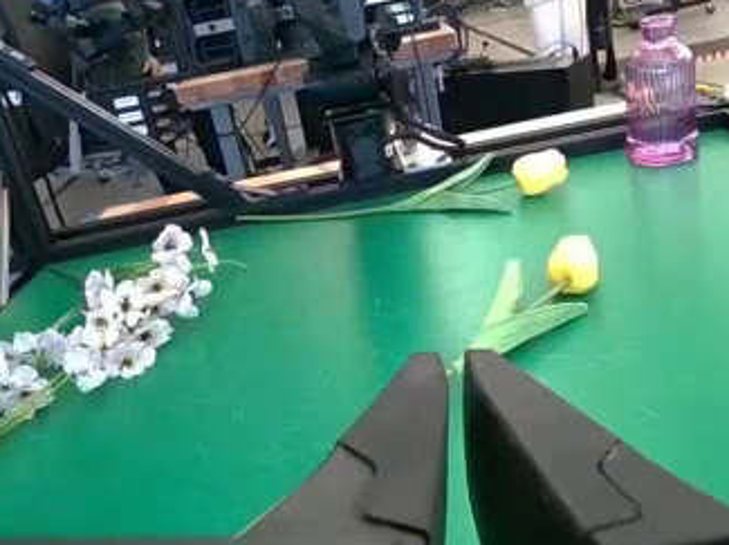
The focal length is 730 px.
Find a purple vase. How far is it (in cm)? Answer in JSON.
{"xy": [665, 61], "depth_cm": 62.9}
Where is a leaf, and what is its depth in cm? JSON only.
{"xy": [510, 290], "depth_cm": 49.2}
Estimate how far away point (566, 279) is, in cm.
47.6
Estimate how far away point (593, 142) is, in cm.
74.8
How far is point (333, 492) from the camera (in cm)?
6.5
